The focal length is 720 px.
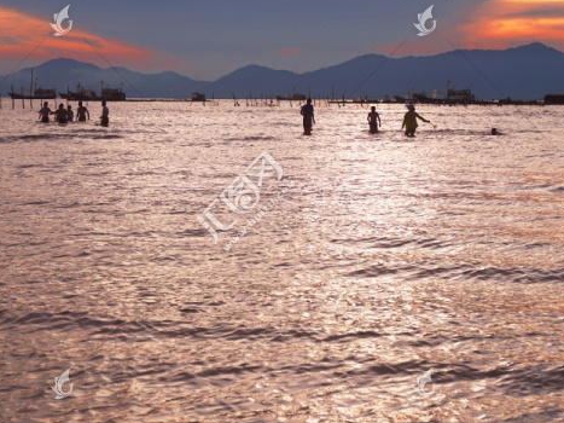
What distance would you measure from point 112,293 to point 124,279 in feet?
2.79

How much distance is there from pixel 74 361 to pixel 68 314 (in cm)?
185

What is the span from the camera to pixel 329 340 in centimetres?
834

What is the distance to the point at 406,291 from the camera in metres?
10.7

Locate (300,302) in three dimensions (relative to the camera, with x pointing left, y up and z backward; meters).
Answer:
(-0.24, -1.26, -10.01)

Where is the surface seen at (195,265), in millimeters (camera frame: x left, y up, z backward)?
(1507, -928, -12423)

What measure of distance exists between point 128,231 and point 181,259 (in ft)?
11.0

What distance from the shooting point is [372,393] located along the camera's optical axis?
6750 millimetres

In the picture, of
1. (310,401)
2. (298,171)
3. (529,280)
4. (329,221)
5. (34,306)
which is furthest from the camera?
(298,171)

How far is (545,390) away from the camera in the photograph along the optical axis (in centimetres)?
695

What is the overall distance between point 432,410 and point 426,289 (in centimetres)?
455

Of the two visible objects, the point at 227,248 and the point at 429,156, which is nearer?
the point at 227,248

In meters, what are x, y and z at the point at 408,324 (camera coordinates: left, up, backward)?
(-1.55, -1.39, -9.01)

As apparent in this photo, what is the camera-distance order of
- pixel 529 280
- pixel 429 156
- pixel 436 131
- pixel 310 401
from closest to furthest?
pixel 310 401
pixel 529 280
pixel 429 156
pixel 436 131

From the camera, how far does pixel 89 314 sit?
30.3 feet

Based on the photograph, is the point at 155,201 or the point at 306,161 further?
the point at 306,161

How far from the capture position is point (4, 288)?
414 inches

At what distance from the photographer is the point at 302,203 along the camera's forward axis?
21041 mm

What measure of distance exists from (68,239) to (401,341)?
8615 mm

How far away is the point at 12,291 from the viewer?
407 inches

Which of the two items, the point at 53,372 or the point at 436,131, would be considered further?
the point at 436,131

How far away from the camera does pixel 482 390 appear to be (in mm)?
6893

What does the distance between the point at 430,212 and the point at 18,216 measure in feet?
34.4
